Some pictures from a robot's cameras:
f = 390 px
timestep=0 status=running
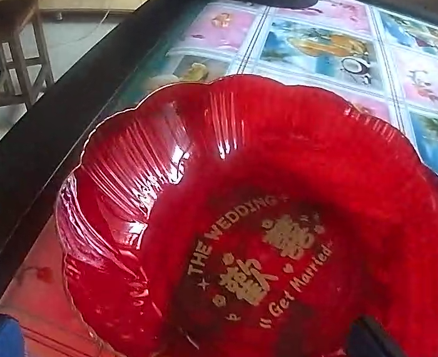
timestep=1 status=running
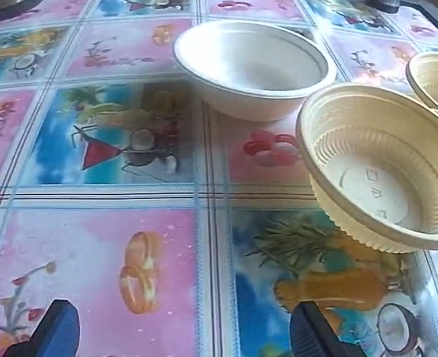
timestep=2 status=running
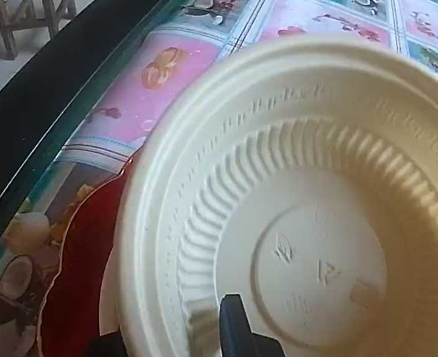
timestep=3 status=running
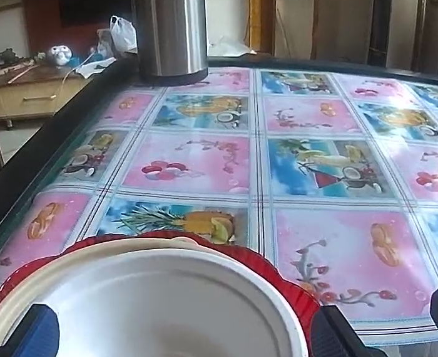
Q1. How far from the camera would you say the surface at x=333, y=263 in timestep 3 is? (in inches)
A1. approximately 11.2 inches

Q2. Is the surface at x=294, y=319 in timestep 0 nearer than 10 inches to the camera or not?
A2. yes

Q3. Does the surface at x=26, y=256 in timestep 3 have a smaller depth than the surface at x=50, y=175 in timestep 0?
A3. no

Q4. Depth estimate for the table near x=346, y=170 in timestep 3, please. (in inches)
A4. approximately 15.8 inches

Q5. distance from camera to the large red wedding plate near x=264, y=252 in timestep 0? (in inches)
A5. approximately 8.0 inches

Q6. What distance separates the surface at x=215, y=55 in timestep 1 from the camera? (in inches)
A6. approximately 13.1 inches

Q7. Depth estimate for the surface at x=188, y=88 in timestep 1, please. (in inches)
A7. approximately 13.1 inches

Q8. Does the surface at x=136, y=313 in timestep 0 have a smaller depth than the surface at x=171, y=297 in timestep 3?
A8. yes

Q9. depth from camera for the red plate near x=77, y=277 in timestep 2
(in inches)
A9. approximately 5.6 inches

